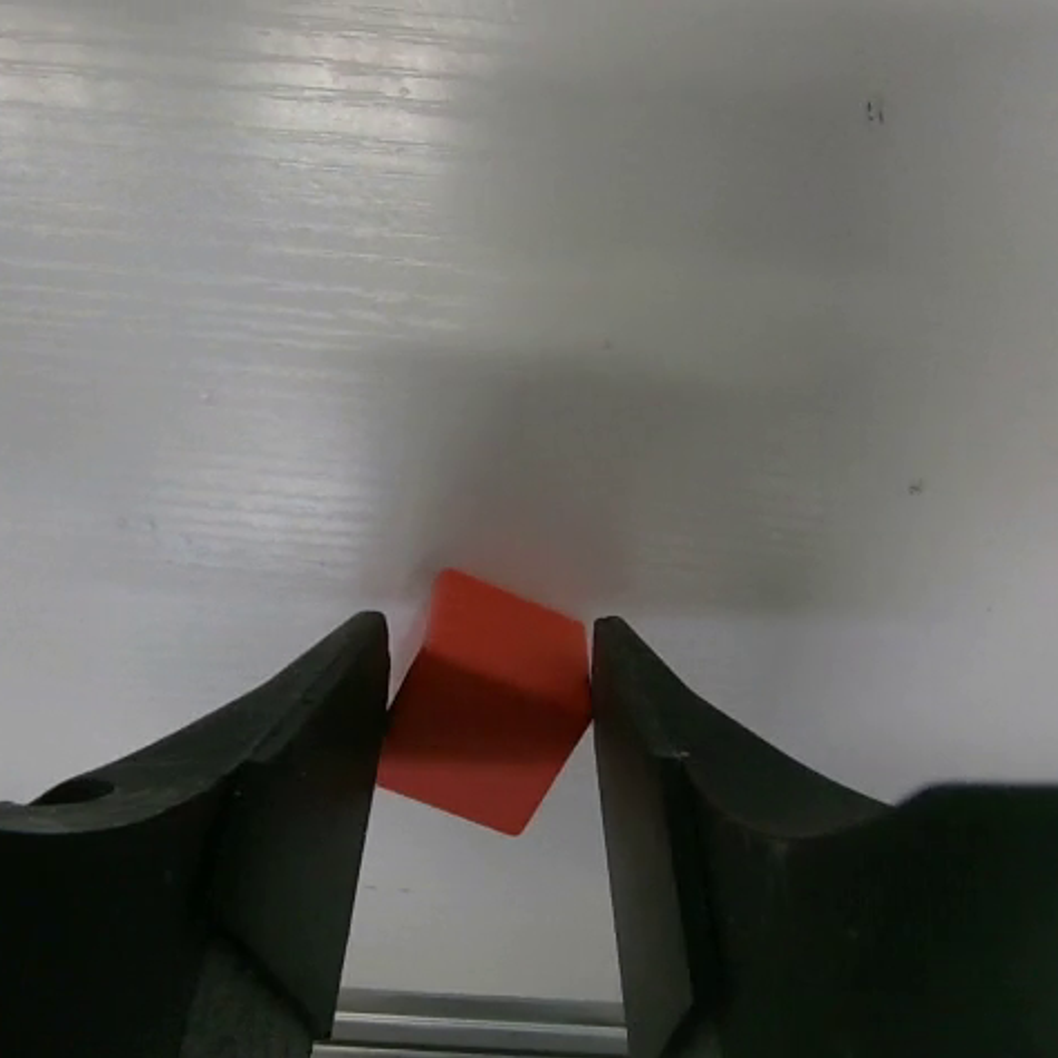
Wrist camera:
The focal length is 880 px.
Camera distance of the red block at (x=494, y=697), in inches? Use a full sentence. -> The red block at (x=494, y=697) has a depth from the camera of 5.6in.
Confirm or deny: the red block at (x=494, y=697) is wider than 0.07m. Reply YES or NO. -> NO
